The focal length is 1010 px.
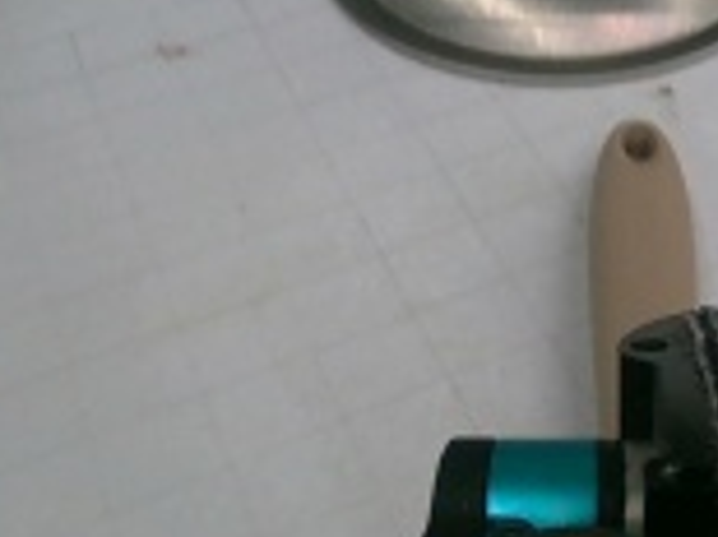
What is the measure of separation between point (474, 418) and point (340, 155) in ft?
0.290

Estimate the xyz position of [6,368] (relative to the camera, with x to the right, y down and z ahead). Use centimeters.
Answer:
(-7.3, 2.2, 23.6)

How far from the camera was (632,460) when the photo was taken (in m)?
0.081

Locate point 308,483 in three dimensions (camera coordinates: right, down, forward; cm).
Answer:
(-0.9, 4.3, 20.4)

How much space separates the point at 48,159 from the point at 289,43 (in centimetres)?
7.1

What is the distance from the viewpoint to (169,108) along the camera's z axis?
28.8 cm

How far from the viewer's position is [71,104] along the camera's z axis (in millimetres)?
295

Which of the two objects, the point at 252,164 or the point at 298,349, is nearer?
the point at 298,349

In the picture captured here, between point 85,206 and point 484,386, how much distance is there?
0.112 m

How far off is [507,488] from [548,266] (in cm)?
15.3

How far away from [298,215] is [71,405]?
0.220 ft

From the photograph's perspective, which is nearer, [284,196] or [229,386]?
[229,386]

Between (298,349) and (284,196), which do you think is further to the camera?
(284,196)

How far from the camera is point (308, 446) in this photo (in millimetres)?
210

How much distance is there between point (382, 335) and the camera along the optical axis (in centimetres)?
22.5

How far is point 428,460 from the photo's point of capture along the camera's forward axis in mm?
202

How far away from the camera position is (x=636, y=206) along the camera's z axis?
22.0 centimetres

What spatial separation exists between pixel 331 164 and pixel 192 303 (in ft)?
0.169

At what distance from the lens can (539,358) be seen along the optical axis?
0.214 m

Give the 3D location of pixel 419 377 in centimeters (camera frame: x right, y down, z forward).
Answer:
(1.3, 2.3, 21.7)

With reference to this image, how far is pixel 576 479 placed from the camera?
0.269ft
